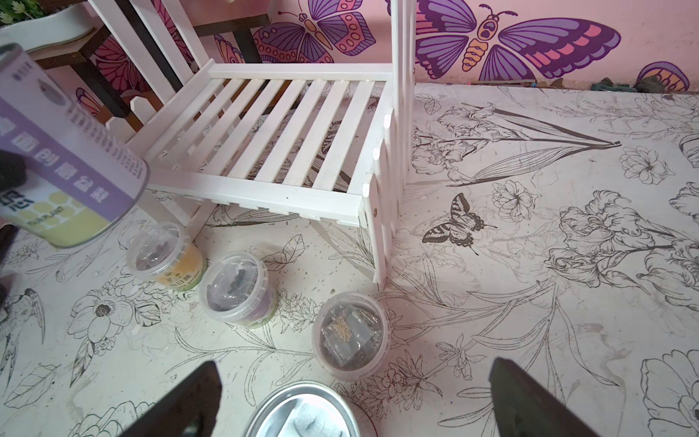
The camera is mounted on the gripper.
What distance separates the white can at pixel x=62, y=144 from the camera?
(A) 11.1 centimetres
(B) 15.6 centimetres

B

Please report the distance between the lens and the yellow cup at pixel x=164, y=255.
(A) 33.9 centimetres
(B) 21.9 centimetres

A

For this image, determine the depth of the dark cup at pixel x=238, y=287.
(A) 29.7 centimetres
(B) 65.1 centimetres

A

Is the camera more than 50 centimetres away from pixel x=386, y=423?
(A) No
(B) Yes

A

Between the white can at pixel x=62, y=144 and pixel x=306, y=384, what's the distance?
(A) 55.4 centimetres
(B) 95.0 centimetres
(C) 32.3 centimetres
(D) 18.8 centimetres

D

For this photo, is pixel x=400, y=78 or pixel x=428, y=85 closer to the camera?
(A) pixel x=428, y=85
(B) pixel x=400, y=78

B

Pixel x=66, y=363 is less than 76 centimetres from camera, true?
(A) No
(B) Yes

B

Depth estimate for pixel x=30, y=339, please.
(A) 37.6 centimetres
(B) 19.3 centimetres

A

